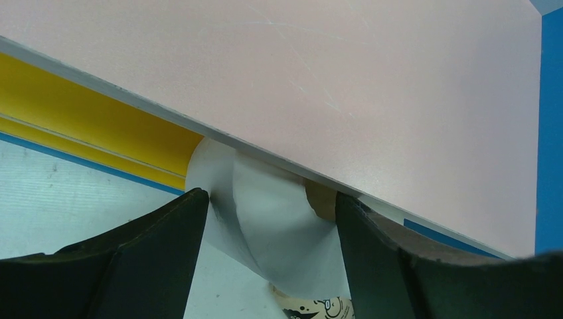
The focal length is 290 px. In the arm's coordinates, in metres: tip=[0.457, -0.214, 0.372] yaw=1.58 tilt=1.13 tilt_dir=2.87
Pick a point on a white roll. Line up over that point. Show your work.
White roll: at (266, 229)
Where the gripper would land: (270, 195)
Gap right in the image ≈ -0.012 m
Gap up in the image ≈ -0.016 m
Image right, in the arm's axes = (cos(yaw), sin(yaw)) = (cos(1.58), sin(1.58)) = (-0.009, 1.000)
Image up, in the arm's axes = (-sin(yaw), cos(yaw)) = (-1.000, -0.009)
Move = gap right * image right + gap up * image up = -0.012 * (-0.009, 1.000) + (-0.016) * (-1.000, -0.009) = (0.016, -0.012) m
Target = tip + move = (0.457, -0.214) + (0.016, -0.012) = (0.473, -0.226) m
Distance to move = sqrt(0.016^2 + (-0.012)^2) = 0.02000 m
Lined up before the move (within 0.02 m)? 0.02000 >= 0.02, so no
